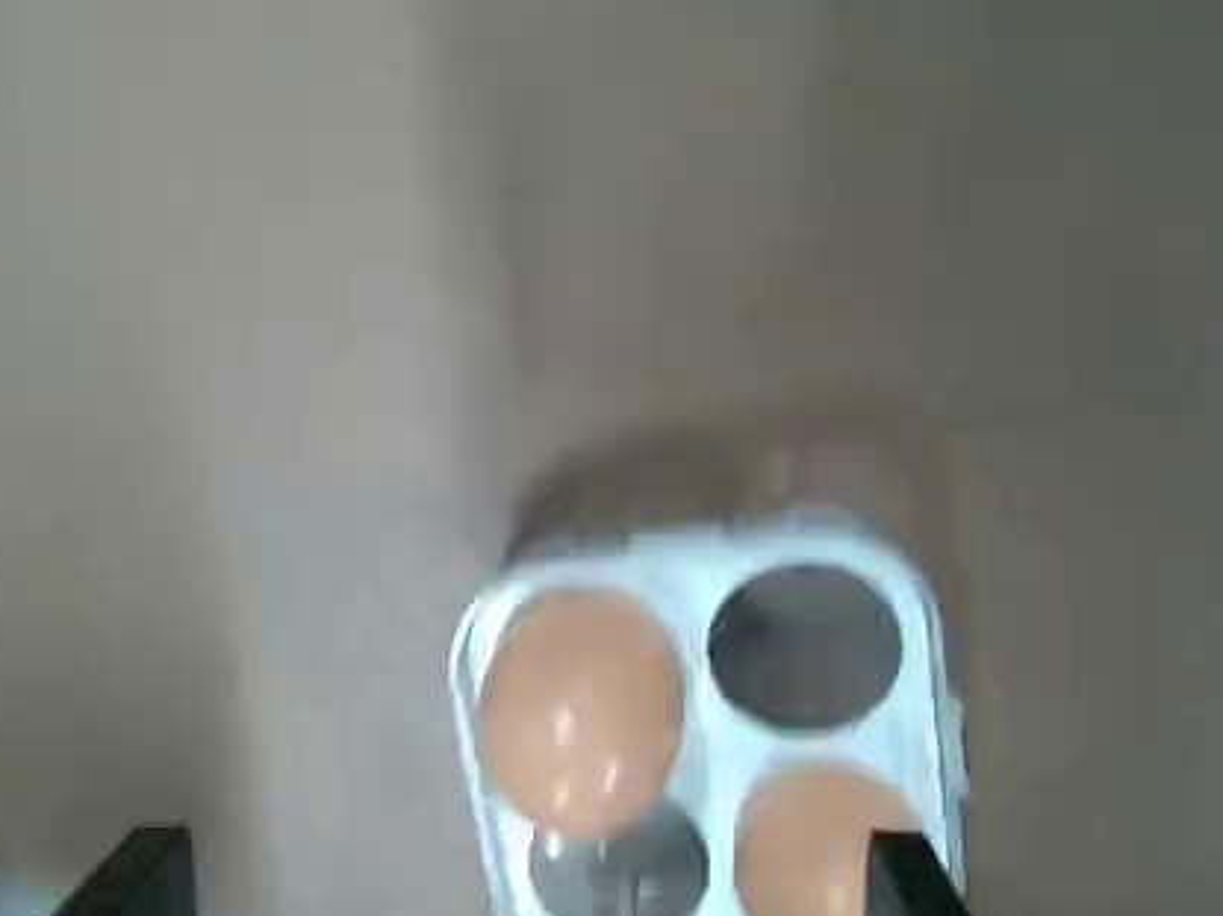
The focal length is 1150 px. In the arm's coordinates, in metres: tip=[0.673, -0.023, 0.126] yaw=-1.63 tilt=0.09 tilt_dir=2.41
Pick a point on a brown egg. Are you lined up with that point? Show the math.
Brown egg: pixel (582, 696)
Going straight down, the gripper lands at: (584, 655)
Gap right in the image ≈ 0.000 m
Gap up in the image ≈ -0.007 m
Image right, in the arm's axes = (cos(yaw), sin(yaw)) = (cos(-1.63), sin(-1.63)) = (-0.059, -0.998)
Image up, in the arm's axes = (-sin(yaw), cos(yaw)) = (0.998, -0.059)
Move = gap right * image right + gap up * image up = 0.000 * (-0.059, -0.998) + (-0.007) * (0.998, -0.059) = (-0.007, 0.000) m
New position = tip + move = (0.673, -0.023) + (-0.007, 0.000) = (0.666, -0.023) m
Length of the move = sqrt((-0.007)^2 + 0.000^2) = 0.007 m
Lined up (within 0.02 m)? 0.007 < 0.02, so yes
